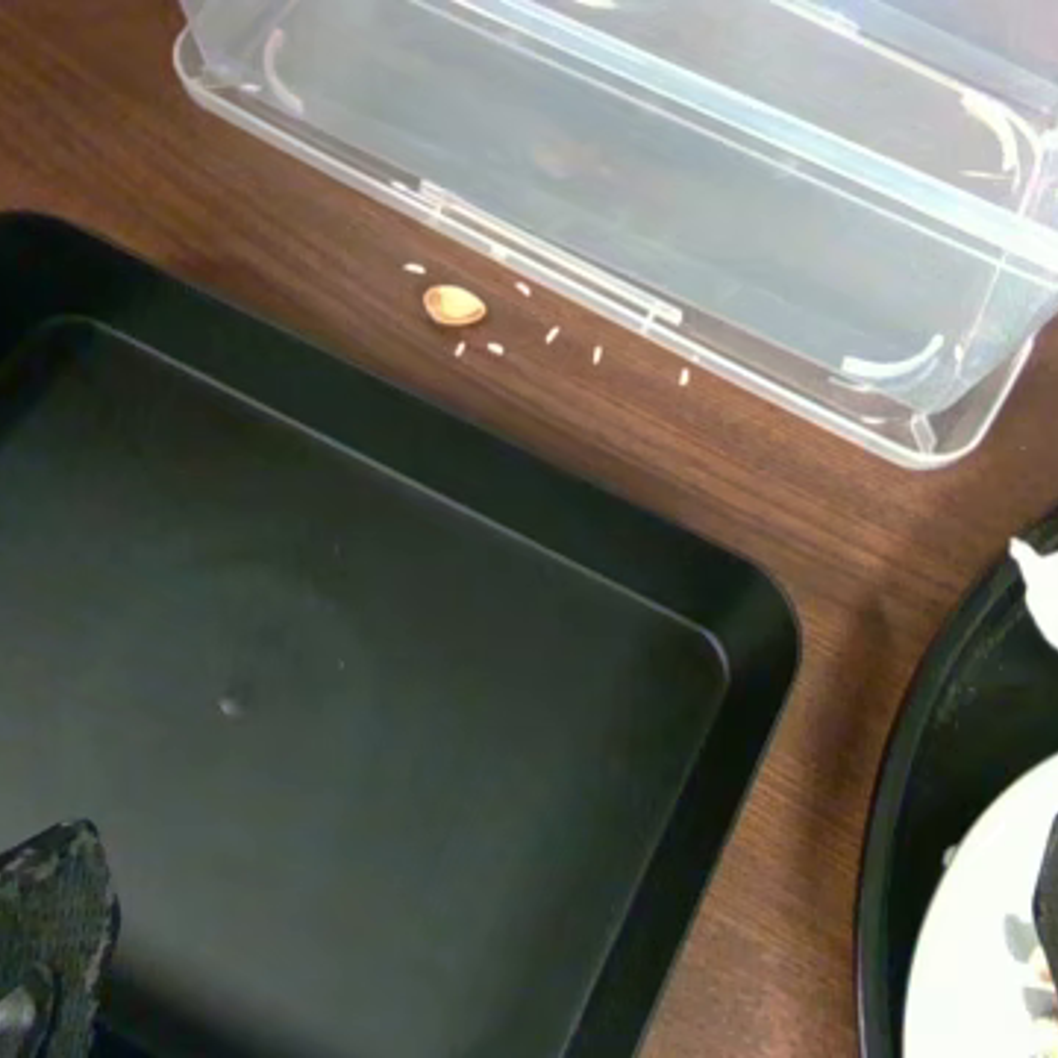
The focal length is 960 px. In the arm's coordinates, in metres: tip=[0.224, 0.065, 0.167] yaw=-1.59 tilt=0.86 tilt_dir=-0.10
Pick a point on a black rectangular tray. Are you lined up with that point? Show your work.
Black rectangular tray: pixel (107, 571)
Going straight down, the gripper lands at: (519, 906)
Error right in the picture ≈ -0.125 m
Error up in the picture ≈ 0.092 m
Picture right, in the arm's axes = (cos(yaw), sin(yaw)) = (cos(-1.59), sin(-1.59)) = (-0.019, -1.000)
Picture up, in the arm's axes = (-sin(yaw), cos(yaw)) = (1.000, -0.019)
Move = error right × picture right + error up × picture up = -0.125 × (-0.019, -1.000) + 0.092 × (1.000, -0.019) = (0.094, 0.123) m
New position = tip + move = (0.224, 0.065) + (0.094, 0.123) = (0.318, 0.188) m
Distance to move = √(0.094² + 0.123²) = 0.155 m
Lined up (within 0.02 m)? 0.155 ≥ 0.02, so no
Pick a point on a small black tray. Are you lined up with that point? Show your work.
Small black tray: pixel (1003, 703)
Going straight down, the gripper lands at: (519, 906)
Error right in the picture ≈ 0.146 m
Error up in the picture ≈ 0.059 m
Picture right, in the arm's axes = (cos(yaw), sin(yaw)) = (cos(-1.59), sin(-1.59)) = (-0.019, -1.000)
Picture up, in the arm's axes = (-sin(yaw), cos(yaw)) = (1.000, -0.019)
Move = error right × picture right + error up × picture up = 0.146 × (-0.019, -1.000) + 0.059 × (1.000, -0.019) = (0.056, -0.147) m
New position = tip + move = (0.224, 0.065) + (0.056, -0.147) = (0.280, -0.082) m
Distance to move = √(0.056² + (-0.147)²) = 0.157 m
Lined up (within 0.02 m)? 0.157 ≥ 0.02, so no
